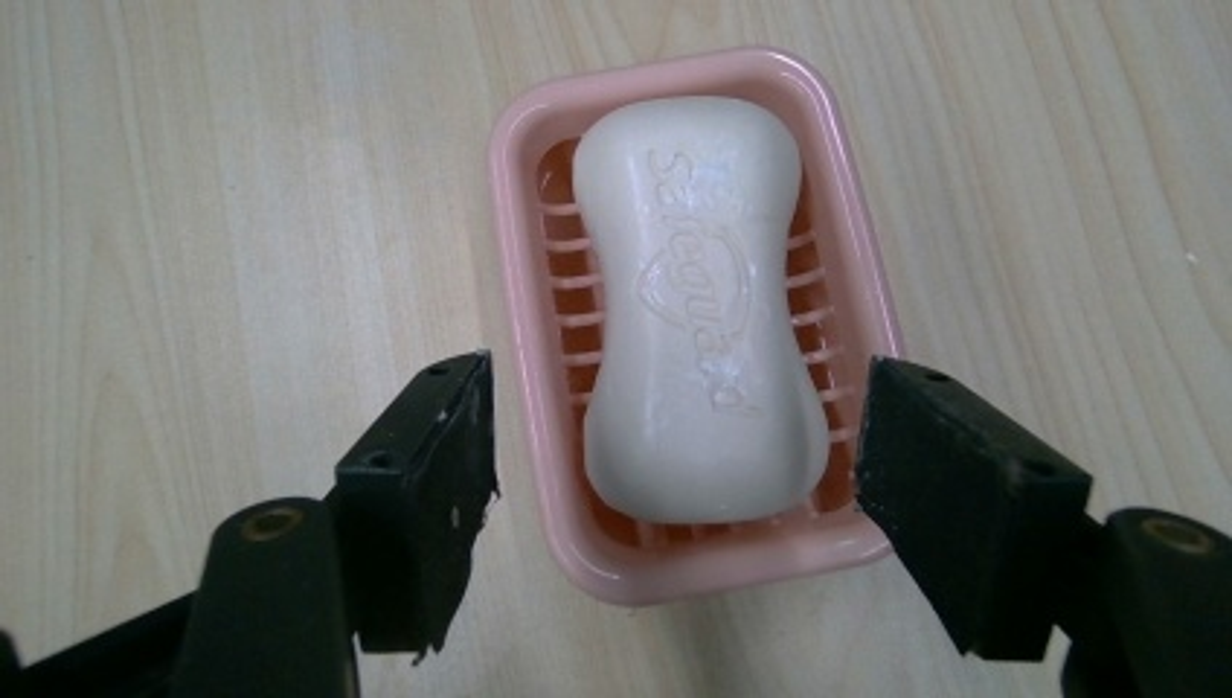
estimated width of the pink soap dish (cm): 8.4
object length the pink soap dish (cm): 11.9
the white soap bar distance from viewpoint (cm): 12.1
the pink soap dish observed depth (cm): 13.4
